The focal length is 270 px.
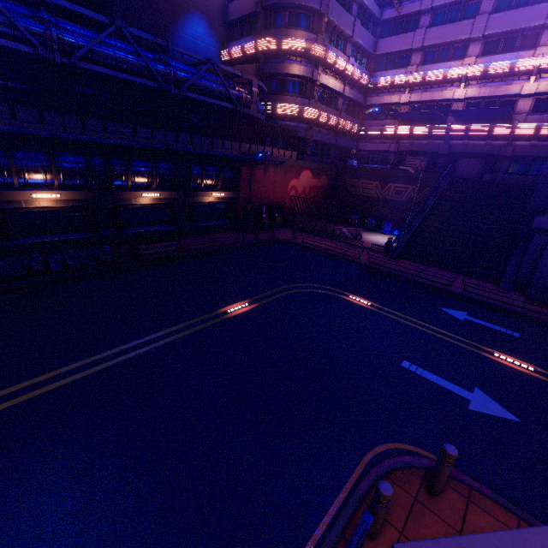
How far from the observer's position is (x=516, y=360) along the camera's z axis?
940cm

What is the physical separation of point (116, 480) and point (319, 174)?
29028mm

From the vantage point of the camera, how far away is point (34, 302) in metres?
10.0

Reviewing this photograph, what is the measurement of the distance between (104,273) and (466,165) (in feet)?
105

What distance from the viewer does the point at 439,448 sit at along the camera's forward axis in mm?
6020

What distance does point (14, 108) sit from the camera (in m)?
11.8

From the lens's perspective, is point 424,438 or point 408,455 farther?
point 424,438

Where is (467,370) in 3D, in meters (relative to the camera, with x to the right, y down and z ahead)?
(6.08, 3.03, 8.63)

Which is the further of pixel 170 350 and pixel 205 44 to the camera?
pixel 205 44

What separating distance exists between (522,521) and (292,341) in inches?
242

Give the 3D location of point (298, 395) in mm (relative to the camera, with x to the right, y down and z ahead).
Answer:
(629, 3125, 7066)

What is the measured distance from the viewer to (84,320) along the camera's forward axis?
9.27 meters

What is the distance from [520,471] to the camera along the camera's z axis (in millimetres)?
5691

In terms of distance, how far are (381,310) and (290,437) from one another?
7671 mm

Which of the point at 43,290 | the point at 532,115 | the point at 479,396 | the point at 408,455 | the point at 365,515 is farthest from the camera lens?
the point at 532,115

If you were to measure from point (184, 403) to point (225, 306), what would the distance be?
4.91 meters

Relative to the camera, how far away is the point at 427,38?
26406 mm

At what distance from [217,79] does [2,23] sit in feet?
34.0

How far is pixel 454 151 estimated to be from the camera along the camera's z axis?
1057 inches

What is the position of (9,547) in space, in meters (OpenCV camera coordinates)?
(-3.79, 3.93, 3.93)

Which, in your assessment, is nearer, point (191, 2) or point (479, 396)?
point (479, 396)

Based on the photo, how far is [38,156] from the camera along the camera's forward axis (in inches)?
517

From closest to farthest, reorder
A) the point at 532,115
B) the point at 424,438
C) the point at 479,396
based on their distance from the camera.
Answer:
1. the point at 424,438
2. the point at 479,396
3. the point at 532,115
